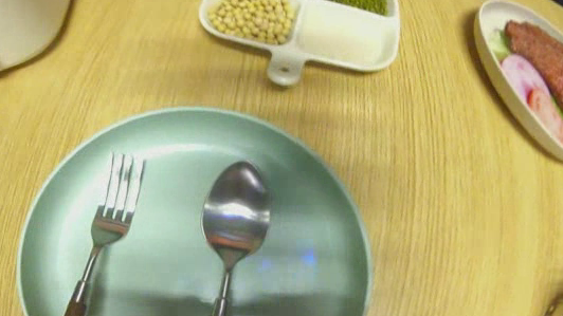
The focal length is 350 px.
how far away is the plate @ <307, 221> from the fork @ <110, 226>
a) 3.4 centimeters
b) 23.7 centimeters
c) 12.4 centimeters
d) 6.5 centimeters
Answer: c)
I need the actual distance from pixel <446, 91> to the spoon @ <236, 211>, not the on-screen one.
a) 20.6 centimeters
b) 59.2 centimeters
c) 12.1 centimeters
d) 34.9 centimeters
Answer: a)
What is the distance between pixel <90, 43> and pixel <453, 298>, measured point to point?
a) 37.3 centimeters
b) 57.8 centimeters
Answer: a)
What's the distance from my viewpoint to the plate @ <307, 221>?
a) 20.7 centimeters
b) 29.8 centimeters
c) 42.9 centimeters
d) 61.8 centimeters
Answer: a)
